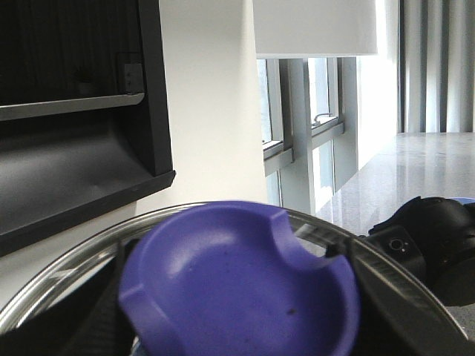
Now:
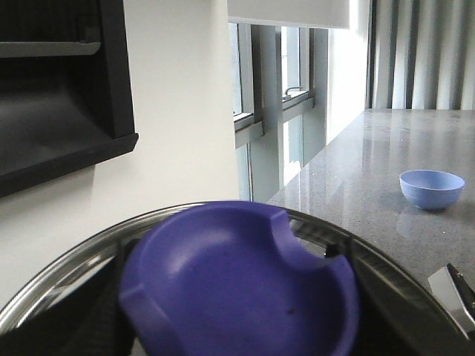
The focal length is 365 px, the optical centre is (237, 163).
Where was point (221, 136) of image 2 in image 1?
[251, 168]
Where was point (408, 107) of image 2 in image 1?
[442, 130]
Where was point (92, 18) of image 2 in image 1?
[137, 72]
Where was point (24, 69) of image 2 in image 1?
[79, 119]
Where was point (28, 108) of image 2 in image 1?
[82, 153]
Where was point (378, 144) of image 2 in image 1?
[412, 170]
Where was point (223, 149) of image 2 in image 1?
[254, 180]
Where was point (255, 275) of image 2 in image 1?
moved
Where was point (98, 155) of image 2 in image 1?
[140, 192]
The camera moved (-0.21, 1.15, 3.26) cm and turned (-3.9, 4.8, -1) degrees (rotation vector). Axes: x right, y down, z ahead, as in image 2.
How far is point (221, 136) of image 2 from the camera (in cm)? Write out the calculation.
Same point in image 1: (251, 168)
Lens distortion: small
With the camera's turn undone = (251, 168) rotated by (3.9, -4.8, 1) degrees = (221, 143)
Shift in y = 143 - 136 = 7 px, too small to triangulate
Depth by eye ≈ 77.4 cm
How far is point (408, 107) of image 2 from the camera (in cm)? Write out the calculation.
Same point in image 1: (442, 130)
Lens distortion: small
With the camera's turn undone = (442, 130) rotated by (3.9, -4.8, 1) degrees = (406, 110)
Shift in y = 110 - 107 = 3 px, too small to triangulate
Depth by eye ≈ 241.1 cm
